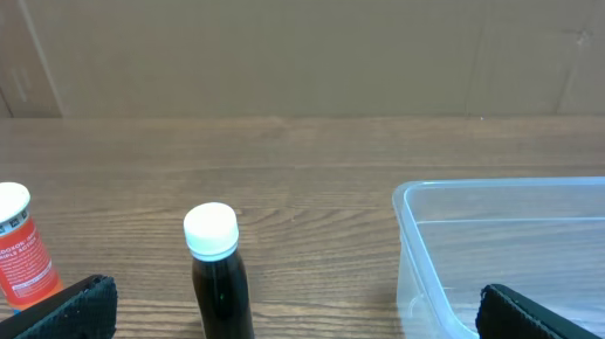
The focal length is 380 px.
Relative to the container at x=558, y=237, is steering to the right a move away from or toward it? toward
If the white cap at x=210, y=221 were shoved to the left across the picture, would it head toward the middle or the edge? the edge
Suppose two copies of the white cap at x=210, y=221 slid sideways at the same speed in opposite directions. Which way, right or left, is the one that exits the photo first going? left
